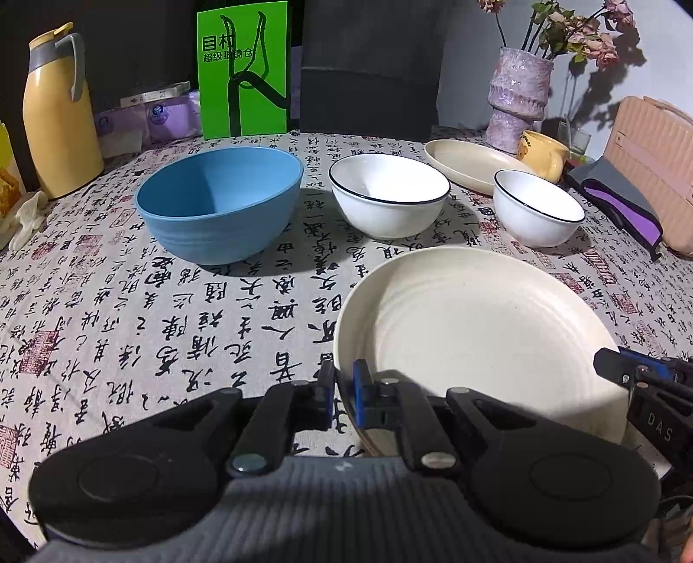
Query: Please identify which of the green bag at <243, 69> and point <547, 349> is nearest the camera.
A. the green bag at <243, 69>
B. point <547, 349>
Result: B
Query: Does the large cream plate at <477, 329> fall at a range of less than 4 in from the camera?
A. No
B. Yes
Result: A
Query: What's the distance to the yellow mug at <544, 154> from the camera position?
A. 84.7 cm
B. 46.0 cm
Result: B
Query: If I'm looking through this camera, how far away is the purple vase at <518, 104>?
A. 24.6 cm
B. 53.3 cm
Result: B
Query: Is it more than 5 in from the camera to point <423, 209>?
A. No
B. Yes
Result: B
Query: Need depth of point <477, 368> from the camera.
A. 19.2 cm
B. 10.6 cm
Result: A
